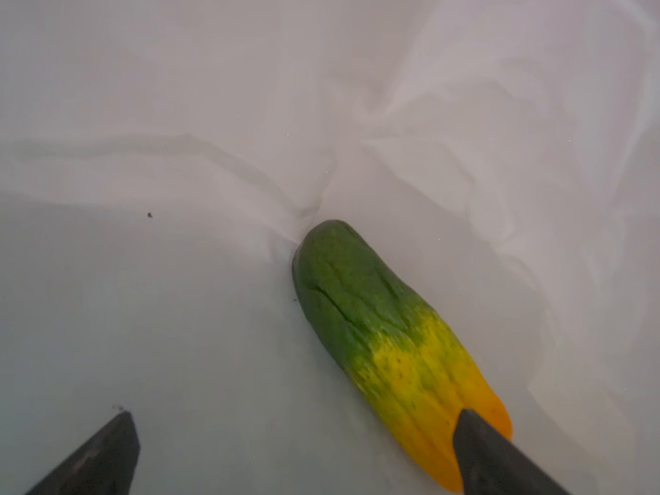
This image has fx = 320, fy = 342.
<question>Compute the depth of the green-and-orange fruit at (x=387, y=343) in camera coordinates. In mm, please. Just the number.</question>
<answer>139</answer>
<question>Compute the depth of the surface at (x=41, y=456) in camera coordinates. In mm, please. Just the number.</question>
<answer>112</answer>
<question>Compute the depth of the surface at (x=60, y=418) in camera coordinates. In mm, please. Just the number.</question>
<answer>119</answer>
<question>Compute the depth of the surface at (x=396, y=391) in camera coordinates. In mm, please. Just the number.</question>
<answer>140</answer>
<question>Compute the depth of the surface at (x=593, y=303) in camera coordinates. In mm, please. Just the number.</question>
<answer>245</answer>
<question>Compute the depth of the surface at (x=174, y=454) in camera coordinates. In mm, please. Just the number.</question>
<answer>127</answer>
